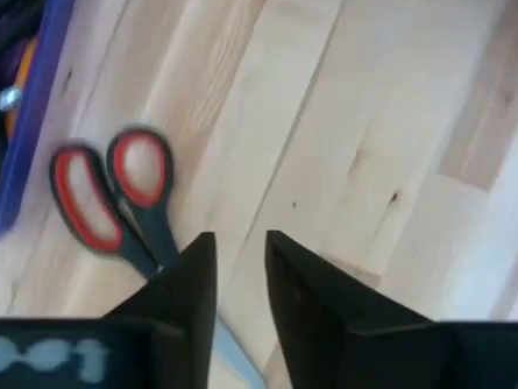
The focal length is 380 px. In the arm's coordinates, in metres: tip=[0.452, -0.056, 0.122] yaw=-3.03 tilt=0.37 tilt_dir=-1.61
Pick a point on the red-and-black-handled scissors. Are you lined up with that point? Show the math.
Red-and-black-handled scissors: at (114, 184)
Spot straight below the gripper: (215, 217)
Offset right in the picture ≈ -0.062 m
Offset up in the picture ≈ 0.020 m
Picture right, in the arm's axes = (cos(yaw), sin(yaw)) = (cos(-3.03), sin(-3.03)) = (-0.994, -0.111)
Picture up, in the arm's axes = (-sin(yaw), cos(yaw)) = (0.111, -0.994)
Move = offset right · picture right + offset up · picture up = -0.062 · (-0.994, -0.111) + 0.020 · (0.111, -0.994) = (0.064, -0.013) m
New position = tip + move = (0.452, -0.056) + (0.064, -0.013) = (0.516, -0.069) m
Distance to move = √(0.064² + (-0.013)²) = 0.065 m
Lined up (within 0.02 m)? 0.065 ≥ 0.02, so no
